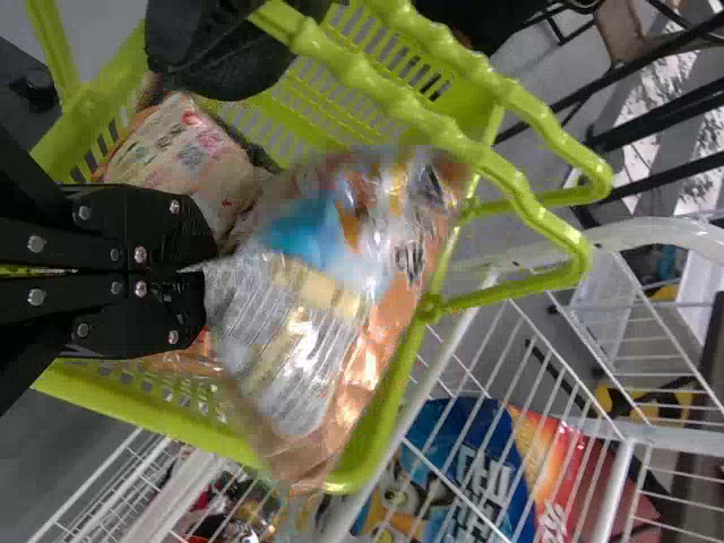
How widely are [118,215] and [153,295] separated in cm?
2.7

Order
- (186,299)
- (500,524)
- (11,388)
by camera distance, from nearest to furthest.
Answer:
(11,388) → (186,299) → (500,524)

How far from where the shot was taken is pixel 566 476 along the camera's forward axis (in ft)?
1.36

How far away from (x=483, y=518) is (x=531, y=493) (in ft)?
0.16

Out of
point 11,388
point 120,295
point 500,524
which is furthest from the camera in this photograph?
point 500,524

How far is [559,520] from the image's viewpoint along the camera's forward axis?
1.315 ft

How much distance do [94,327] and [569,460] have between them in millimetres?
437

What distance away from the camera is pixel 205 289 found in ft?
0.54

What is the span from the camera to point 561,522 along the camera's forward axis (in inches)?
15.82

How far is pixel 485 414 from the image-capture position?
0.45 m

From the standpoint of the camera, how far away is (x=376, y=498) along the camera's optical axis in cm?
46.1

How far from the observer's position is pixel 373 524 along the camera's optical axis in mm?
442

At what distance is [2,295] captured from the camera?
3.33 inches

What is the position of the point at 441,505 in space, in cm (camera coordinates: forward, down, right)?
(42.4, 22.7, 7.1)

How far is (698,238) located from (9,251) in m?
0.34

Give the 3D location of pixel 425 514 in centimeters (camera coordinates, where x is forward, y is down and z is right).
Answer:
(42.7, 23.7, 5.7)

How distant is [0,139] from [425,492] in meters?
0.45

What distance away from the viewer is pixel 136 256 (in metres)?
0.13

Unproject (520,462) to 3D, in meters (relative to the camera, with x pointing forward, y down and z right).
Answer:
(0.411, 0.180, 0.143)

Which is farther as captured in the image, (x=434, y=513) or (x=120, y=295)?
(x=434, y=513)

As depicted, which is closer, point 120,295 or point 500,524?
point 120,295

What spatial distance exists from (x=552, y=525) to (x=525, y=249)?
251 millimetres

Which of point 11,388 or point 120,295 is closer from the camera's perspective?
point 11,388
